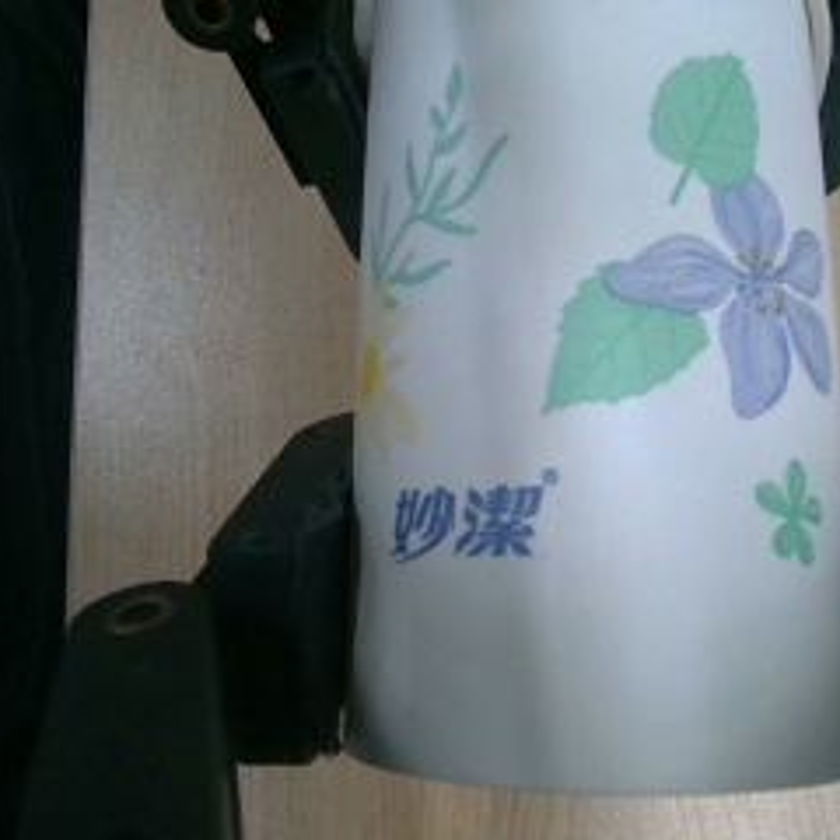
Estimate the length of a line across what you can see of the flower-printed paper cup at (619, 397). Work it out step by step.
Physical size ≈ 4.5 cm
Edge pixels: (358, 397), (838, 397)
Size in pixels = 838 − 358 = 480 px
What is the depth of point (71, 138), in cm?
22.9
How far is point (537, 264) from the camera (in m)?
0.062
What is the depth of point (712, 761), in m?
0.060
